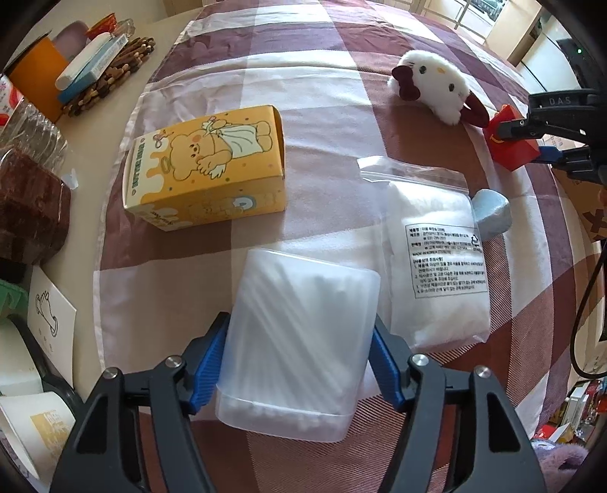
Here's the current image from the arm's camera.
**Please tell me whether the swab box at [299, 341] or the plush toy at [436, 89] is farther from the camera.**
the plush toy

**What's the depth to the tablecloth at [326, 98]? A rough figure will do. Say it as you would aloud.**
six inches

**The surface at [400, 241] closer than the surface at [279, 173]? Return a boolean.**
false

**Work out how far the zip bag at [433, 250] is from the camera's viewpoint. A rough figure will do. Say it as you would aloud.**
four inches

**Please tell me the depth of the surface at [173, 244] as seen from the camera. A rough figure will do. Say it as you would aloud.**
five inches

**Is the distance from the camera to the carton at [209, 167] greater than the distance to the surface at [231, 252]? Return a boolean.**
false

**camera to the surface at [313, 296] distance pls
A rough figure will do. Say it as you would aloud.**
four inches

